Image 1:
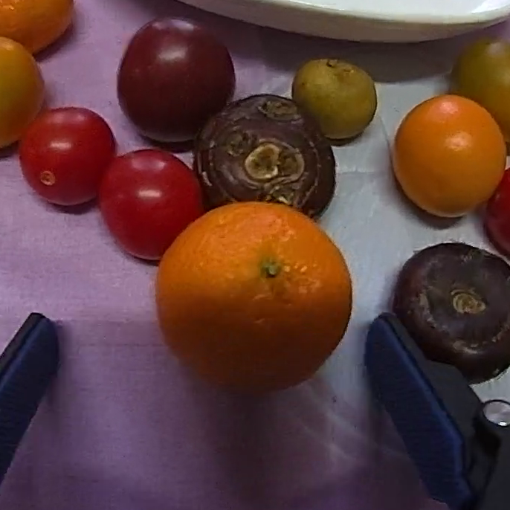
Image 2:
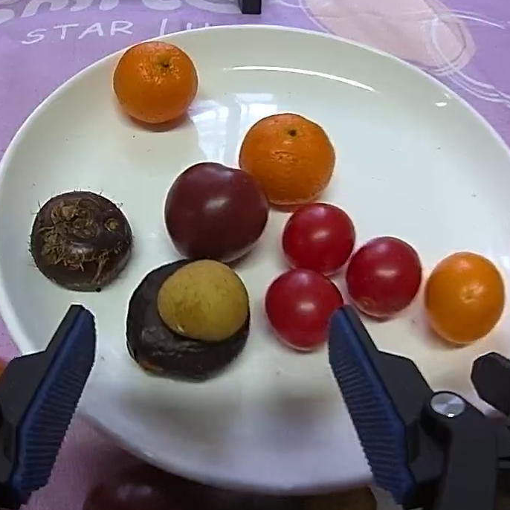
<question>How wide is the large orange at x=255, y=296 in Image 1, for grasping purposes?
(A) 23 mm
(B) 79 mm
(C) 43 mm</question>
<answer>(C)</answer>
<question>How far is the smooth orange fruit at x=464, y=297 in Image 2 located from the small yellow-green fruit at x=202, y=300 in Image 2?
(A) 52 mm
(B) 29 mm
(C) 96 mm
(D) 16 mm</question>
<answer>(C)</answer>
